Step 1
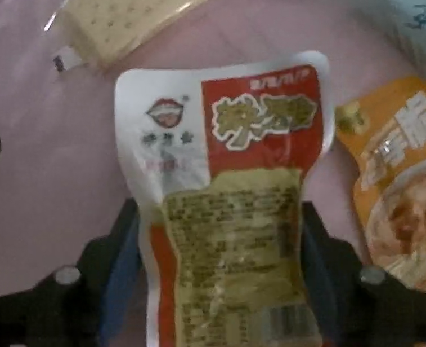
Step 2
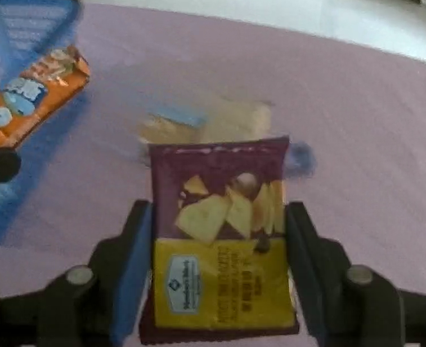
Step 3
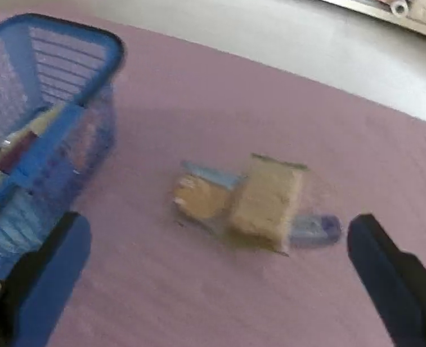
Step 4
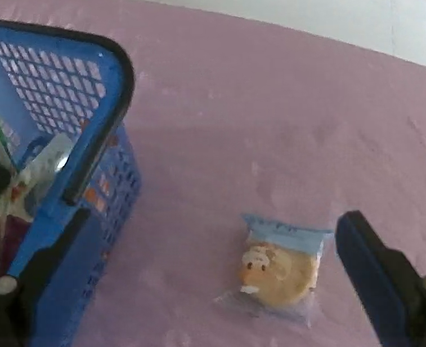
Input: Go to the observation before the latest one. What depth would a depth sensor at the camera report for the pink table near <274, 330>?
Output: 28.0 cm
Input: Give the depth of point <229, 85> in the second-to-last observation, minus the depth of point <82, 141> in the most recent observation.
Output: 29.2 cm
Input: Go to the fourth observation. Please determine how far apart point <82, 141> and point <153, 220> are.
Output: 11.7 cm
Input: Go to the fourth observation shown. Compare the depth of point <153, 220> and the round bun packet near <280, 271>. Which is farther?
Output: Point <153, 220>
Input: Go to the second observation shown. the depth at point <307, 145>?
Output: 31.8 cm
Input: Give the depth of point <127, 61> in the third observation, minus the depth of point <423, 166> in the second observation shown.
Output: 13.4 cm
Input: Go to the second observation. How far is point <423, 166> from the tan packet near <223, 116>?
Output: 22.0 cm
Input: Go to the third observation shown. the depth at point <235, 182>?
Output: 33.9 cm
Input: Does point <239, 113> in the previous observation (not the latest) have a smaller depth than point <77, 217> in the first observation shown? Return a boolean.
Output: False
